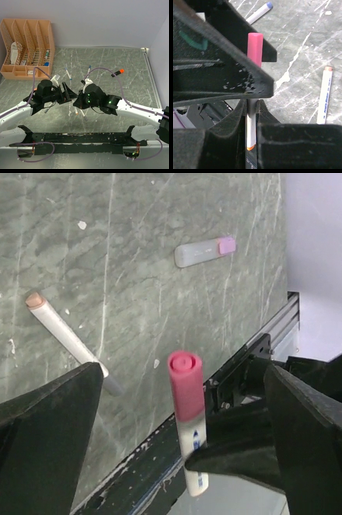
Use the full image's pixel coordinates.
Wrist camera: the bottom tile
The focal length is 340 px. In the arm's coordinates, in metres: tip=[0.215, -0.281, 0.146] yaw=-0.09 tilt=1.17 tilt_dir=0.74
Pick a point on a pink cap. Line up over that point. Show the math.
Pink cap: at (186, 383)
Going straight down, the gripper lands at: (9, 339)
Error right in the picture ≈ -0.021 m (measured parallel to the ground, though from here the point appears right of the landing spot)
Error up in the picture ≈ 0.002 m
Picture right, in the arm's axes = (cos(yaw), sin(yaw)) = (cos(-0.09), sin(-0.09)) = (0.996, -0.090)
Picture up, in the arm's axes = (-sin(yaw), cos(yaw)) = (0.090, 0.996)
Move = error right * picture right + error up * picture up = -0.021 * (0.996, -0.090) + 0.002 * (0.090, 0.996) = (-0.021, 0.004) m
Target = tip + move = (0.215, -0.281) + (-0.021, 0.004) = (0.194, -0.277) m
Distance to move = sqrt((-0.021)^2 + 0.004^2) = 0.021 m
Already lined up (within 0.02 m)? 0.021 >= 0.02, so no
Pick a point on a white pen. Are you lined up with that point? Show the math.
White pen: at (62, 332)
Going straight down, the gripper lands at: (9, 339)
Error right in the picture ≈ 0.035 m
Error up in the picture ≈ 0.001 m
Picture right, in the arm's axes = (cos(yaw), sin(yaw)) = (cos(-0.09), sin(-0.09)) = (0.996, -0.090)
Picture up, in the arm's axes = (-sin(yaw), cos(yaw)) = (0.090, 0.996)
Move = error right * picture right + error up * picture up = 0.035 * (0.996, -0.090) + 0.001 * (0.090, 0.996) = (0.035, -0.002) m
Target = tip + move = (0.215, -0.281) + (0.035, -0.002) = (0.250, -0.283) m
Distance to move = sqrt(0.035^2 + (-0.002)^2) = 0.035 m
Lined up (within 0.02 m)? 0.035 >= 0.02, so no
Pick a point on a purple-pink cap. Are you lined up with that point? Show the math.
Purple-pink cap: at (226, 245)
Going straight down, the gripper lands at: (9, 339)
Error right in the picture ≈ 0.260 m
Error up in the picture ≈ 0.086 m
Picture right, in the arm's axes = (cos(yaw), sin(yaw)) = (cos(-0.09), sin(-0.09)) = (0.996, -0.090)
Picture up, in the arm's axes = (-sin(yaw), cos(yaw)) = (0.090, 0.996)
Move = error right * picture right + error up * picture up = 0.260 * (0.996, -0.090) + 0.086 * (0.090, 0.996) = (0.267, 0.062) m
Target = tip + move = (0.215, -0.281) + (0.267, 0.062) = (0.482, -0.219) m
Distance to move = sqrt(0.267^2 + 0.062^2) = 0.274 m
Lined up (within 0.02 m)? 0.274 >= 0.02, so no
